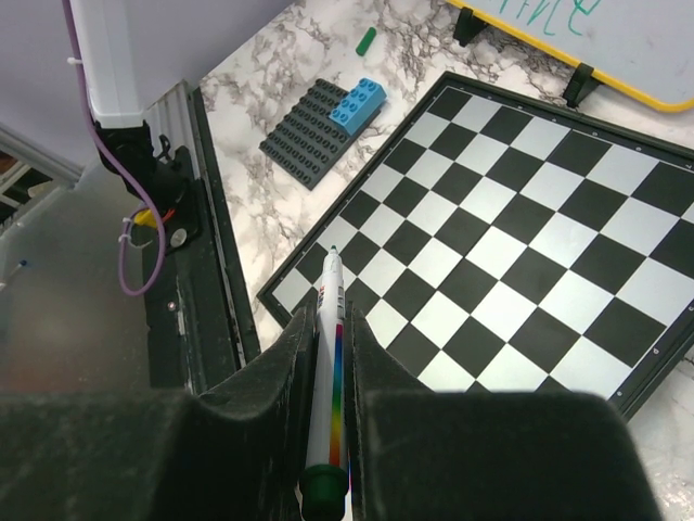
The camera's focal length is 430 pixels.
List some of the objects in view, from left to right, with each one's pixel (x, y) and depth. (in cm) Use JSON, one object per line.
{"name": "green marker cap", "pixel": [323, 488], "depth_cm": 8.5}
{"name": "blue toy brick", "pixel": [367, 98], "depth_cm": 48.7}
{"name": "green marker cap", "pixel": [368, 38], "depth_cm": 56.9}
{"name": "black and white checkerboard", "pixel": [499, 240], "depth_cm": 34.9}
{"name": "whiteboard with yellow frame", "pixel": [642, 49], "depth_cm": 33.2}

